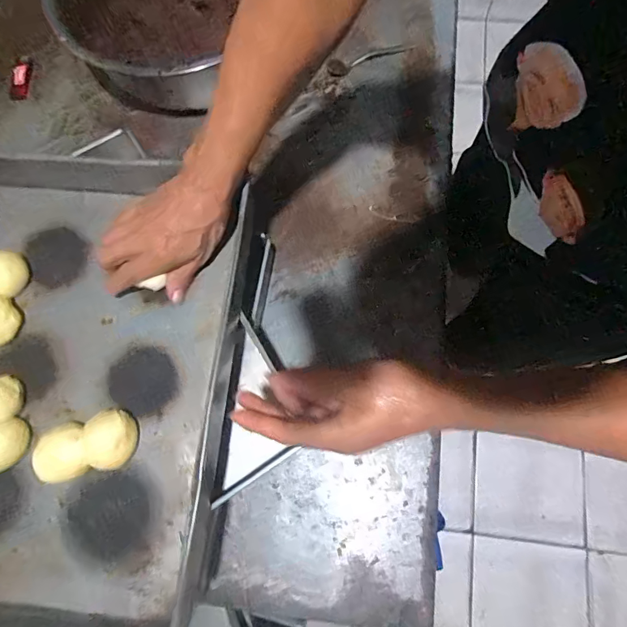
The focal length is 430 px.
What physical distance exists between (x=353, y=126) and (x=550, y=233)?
1.415 feet

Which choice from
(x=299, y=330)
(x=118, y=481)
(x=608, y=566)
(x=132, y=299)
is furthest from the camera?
(x=608, y=566)

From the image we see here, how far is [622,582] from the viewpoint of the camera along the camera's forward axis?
110.6 cm

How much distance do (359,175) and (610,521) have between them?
1.182 metres

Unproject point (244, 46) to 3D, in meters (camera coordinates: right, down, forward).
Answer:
(-0.054, -0.211, 0.344)

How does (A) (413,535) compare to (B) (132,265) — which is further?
(A) (413,535)

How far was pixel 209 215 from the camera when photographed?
425 mm

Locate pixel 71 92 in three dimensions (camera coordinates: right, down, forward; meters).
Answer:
(-0.392, -0.358, 0.714)

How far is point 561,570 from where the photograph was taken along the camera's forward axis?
1.119m

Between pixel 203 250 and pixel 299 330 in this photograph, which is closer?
pixel 203 250

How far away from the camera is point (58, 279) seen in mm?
504

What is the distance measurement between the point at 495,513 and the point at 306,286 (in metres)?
0.968

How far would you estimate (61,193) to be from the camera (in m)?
0.530

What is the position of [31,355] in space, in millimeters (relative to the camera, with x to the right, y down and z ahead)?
(-304, 45, 477)

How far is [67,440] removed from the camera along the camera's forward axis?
425 millimetres

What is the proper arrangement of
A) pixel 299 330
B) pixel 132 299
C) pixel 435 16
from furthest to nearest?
pixel 435 16 → pixel 299 330 → pixel 132 299

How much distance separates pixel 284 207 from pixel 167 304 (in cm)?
23.8

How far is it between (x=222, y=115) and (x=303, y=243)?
0.254m

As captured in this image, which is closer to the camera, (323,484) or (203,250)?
(203,250)

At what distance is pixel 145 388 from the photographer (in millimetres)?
457

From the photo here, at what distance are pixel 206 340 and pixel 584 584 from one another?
4.076 ft

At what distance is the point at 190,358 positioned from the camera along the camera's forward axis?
463mm

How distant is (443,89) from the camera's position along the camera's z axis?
26.93 inches
